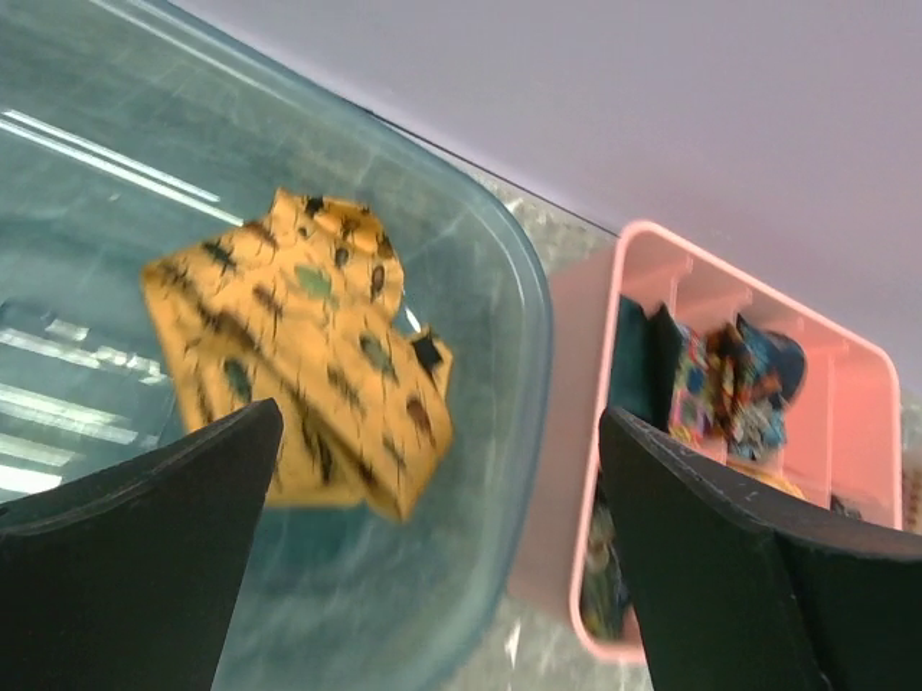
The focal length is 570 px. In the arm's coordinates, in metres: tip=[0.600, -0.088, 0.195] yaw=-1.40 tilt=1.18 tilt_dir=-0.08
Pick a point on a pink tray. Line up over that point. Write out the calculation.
Pink tray: pixel (843, 418)
Going straight down, the gripper lands at: (304, 440)
Error right in the image ~ 0.434 m
Error up in the image ~ 0.034 m
Image right, in the arm's axes = (cos(yaw), sin(yaw)) = (cos(-1.40), sin(-1.40)) = (0.170, -0.985)
Image up, in the arm's axes = (-sin(yaw), cos(yaw)) = (0.985, 0.170)
Move = error right * image right + error up * image up = 0.434 * (0.170, -0.985) + 0.034 * (0.985, 0.170) = (0.107, -0.422) m
New position = tip + move = (0.600, -0.088) + (0.107, -0.422) = (0.707, -0.510) m
Distance to move = sqrt(0.107**2 + (-0.422)**2) = 0.435 m
Lined up to begin with (within 0.02 m)? 0.435 >= 0.02, so no
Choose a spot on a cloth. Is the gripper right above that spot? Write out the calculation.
Cloth: pixel (277, 310)
Going straight down, the gripper lands at: (304, 440)
Error right in the image ~ -0.021 m
Error up in the image ~ 0.053 m
Image right, in the arm's axes = (cos(yaw), sin(yaw)) = (cos(-1.40), sin(-1.40)) = (0.170, -0.985)
Image up, in the arm's axes = (-sin(yaw), cos(yaw)) = (0.985, 0.170)
Move = error right * image right + error up * image up = -0.021 * (0.170, -0.985) + 0.053 * (0.985, 0.170) = (0.049, 0.030) m
New position = tip + move = (0.600, -0.088) + (0.049, 0.030) = (0.649, -0.058) m
Distance to move = sqrt(0.049**2 + 0.030**2) = 0.057 m
Lined up (within 0.02 m)? 0.057 >= 0.02, so no
